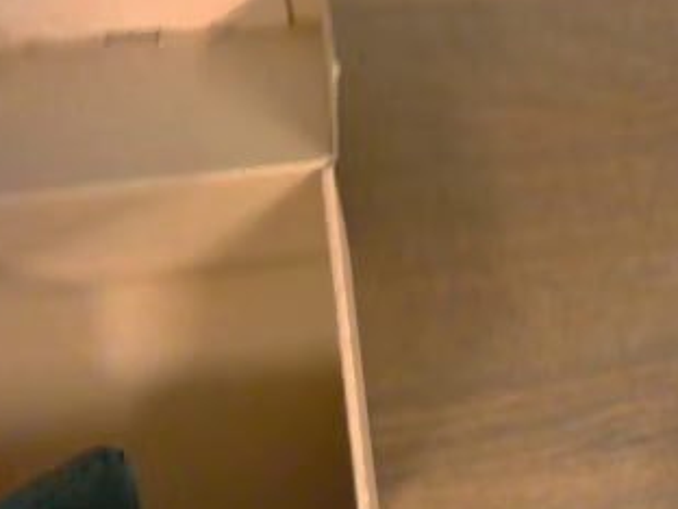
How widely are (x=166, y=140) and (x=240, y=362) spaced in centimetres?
11.7

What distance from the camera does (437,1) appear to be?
0.429 meters

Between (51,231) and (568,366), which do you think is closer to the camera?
(51,231)

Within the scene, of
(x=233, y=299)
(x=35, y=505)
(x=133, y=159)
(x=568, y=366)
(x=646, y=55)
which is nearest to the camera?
(x=35, y=505)

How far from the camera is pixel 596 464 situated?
329mm

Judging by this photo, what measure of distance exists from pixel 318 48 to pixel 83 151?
0.391 feet

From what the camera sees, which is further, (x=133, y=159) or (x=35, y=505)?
(x=133, y=159)

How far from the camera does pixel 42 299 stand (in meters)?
0.390

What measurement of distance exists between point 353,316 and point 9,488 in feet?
0.655

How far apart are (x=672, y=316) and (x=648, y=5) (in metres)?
0.203

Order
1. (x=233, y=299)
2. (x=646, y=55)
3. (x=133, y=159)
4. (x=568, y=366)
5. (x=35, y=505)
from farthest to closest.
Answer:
(x=646, y=55) > (x=233, y=299) > (x=568, y=366) > (x=133, y=159) > (x=35, y=505)

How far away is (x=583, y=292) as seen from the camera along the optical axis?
1.175 feet

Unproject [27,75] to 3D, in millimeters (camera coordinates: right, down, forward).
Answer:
(-150, -89, 379)

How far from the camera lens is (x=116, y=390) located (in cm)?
36.9

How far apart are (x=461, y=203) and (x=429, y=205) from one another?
0.059 feet

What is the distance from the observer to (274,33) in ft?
1.240

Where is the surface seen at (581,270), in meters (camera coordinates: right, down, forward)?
(0.129, 0.009, 0.362)

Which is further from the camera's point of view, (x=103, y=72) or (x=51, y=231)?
(x=103, y=72)

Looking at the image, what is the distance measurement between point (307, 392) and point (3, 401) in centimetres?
14.4

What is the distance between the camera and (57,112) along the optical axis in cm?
34.5

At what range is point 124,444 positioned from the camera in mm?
360

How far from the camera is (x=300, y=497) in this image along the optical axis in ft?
1.121

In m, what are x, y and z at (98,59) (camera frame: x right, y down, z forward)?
(-0.118, -0.099, 0.382)
